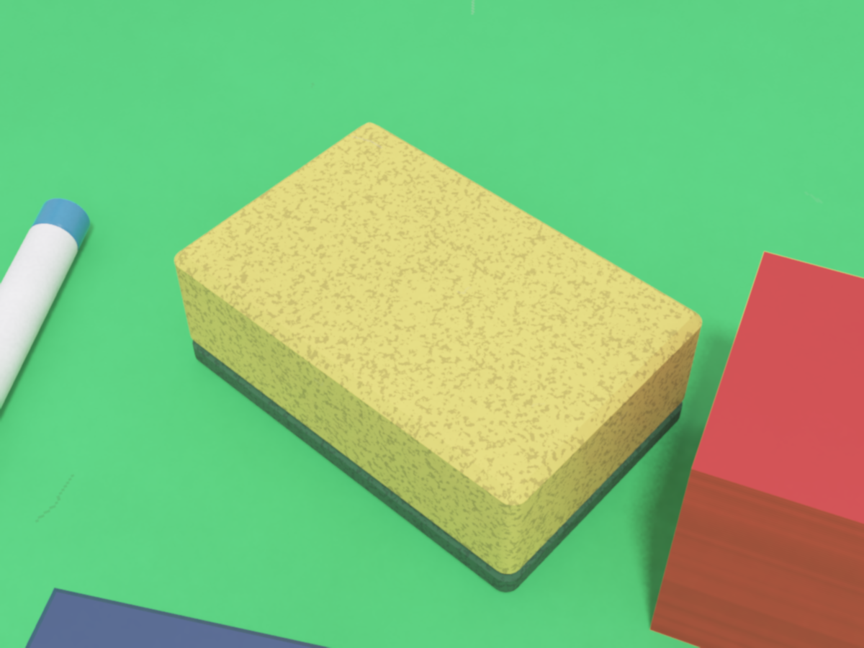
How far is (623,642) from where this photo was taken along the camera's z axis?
0.242 meters

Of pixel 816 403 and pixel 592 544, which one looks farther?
pixel 592 544

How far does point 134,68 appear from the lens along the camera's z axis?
361mm

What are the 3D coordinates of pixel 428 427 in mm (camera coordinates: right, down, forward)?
(-1, 19, 234)

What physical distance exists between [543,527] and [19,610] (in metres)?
0.103

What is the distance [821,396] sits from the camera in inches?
8.42

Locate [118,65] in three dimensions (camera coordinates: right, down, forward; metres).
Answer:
(-0.089, -0.074, 0.362)

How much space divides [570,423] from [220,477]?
79mm

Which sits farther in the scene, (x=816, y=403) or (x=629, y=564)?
(x=629, y=564)

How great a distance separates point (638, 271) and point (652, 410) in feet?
0.193

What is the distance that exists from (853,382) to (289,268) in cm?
11.3

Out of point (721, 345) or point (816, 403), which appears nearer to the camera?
point (816, 403)

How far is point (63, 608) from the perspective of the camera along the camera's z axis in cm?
18.4

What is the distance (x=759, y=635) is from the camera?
0.756 feet

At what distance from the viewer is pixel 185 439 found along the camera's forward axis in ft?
0.900

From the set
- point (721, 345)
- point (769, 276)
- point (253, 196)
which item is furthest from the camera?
point (253, 196)

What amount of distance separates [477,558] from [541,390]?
3.6cm

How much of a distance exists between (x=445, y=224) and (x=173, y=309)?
0.072 metres

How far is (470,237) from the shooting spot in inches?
10.54

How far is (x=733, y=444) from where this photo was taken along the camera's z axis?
20.7 cm

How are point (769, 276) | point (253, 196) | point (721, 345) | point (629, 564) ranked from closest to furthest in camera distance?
1. point (769, 276)
2. point (629, 564)
3. point (721, 345)
4. point (253, 196)

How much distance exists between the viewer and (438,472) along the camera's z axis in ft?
0.776

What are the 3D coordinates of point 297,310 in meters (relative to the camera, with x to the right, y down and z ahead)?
(-0.027, -0.003, 0.254)
